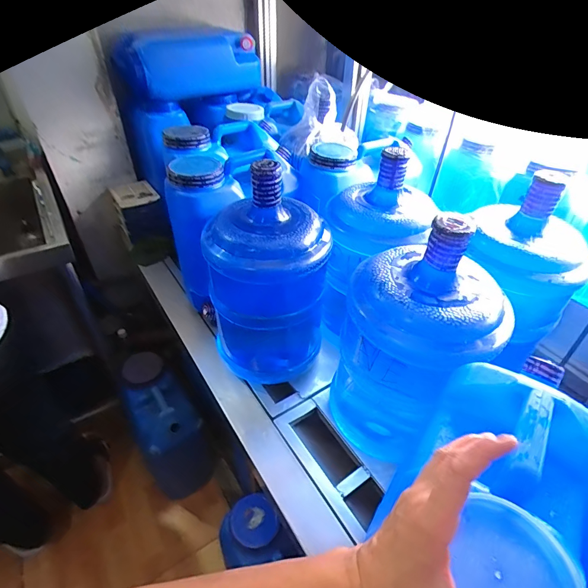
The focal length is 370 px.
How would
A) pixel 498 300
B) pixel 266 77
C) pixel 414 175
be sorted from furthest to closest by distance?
pixel 266 77 > pixel 414 175 > pixel 498 300

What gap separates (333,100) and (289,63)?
85.2cm

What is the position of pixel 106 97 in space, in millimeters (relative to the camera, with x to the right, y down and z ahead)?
(-655, -688, 1284)

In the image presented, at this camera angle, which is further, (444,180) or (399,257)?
(444,180)

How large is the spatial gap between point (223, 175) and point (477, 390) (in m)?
0.681

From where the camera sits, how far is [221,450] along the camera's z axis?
4.510 ft

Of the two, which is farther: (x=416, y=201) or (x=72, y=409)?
(x=72, y=409)

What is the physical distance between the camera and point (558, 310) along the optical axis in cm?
70.6

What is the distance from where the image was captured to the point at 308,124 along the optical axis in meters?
1.135

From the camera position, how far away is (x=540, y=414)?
0.370 m

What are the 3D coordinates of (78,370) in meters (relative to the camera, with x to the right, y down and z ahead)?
(-0.698, 0.247, 1.188)

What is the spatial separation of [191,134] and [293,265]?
60.0 cm

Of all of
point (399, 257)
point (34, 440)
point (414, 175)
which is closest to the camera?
point (399, 257)

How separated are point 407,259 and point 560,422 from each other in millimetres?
319

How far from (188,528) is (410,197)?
4.336 ft

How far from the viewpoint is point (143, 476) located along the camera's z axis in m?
1.314

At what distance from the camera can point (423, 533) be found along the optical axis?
252mm

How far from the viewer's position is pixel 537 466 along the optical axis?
333 mm

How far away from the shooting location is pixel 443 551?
248 mm

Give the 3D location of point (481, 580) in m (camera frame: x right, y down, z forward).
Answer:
(0.141, 0.215, 0.276)

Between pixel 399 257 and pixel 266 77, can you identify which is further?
pixel 266 77

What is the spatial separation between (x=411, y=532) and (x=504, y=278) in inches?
24.65

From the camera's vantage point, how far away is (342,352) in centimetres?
70.3
